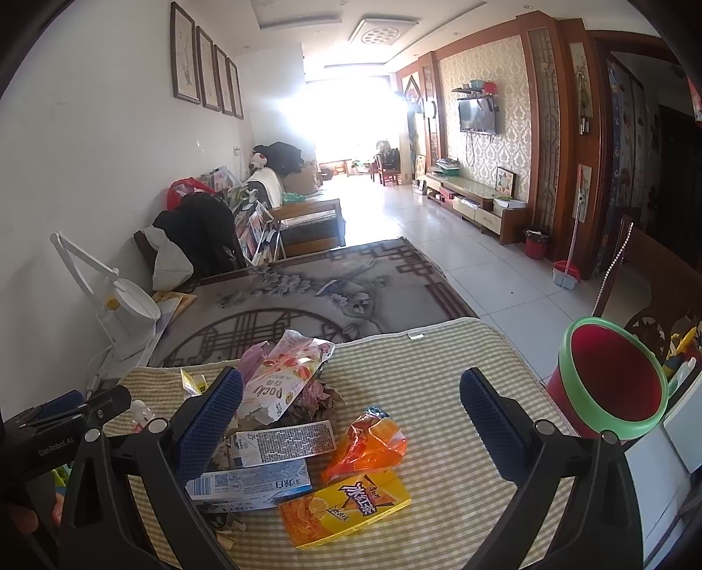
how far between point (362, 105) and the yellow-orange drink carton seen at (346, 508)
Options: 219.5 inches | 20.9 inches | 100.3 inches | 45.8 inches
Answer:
219.5 inches
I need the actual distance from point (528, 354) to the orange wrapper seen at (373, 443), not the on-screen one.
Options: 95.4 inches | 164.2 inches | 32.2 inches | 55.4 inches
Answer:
55.4 inches
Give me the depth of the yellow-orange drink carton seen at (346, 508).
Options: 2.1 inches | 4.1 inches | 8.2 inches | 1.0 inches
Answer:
8.2 inches
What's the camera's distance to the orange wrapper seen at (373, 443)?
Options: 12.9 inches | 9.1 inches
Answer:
9.1 inches
